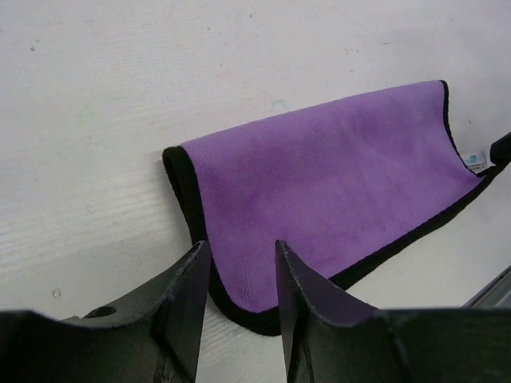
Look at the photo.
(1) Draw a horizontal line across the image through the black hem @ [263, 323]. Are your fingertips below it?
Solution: No.
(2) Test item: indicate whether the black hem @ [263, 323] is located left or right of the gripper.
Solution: Right, I think.
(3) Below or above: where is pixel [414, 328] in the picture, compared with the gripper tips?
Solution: Pixel [414, 328] appears below the gripper tips in the picture.
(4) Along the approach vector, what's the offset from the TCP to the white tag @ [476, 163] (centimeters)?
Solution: 17.8 centimeters along the approach axis.
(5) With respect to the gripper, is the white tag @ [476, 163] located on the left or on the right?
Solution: Right, as far as I can tell.
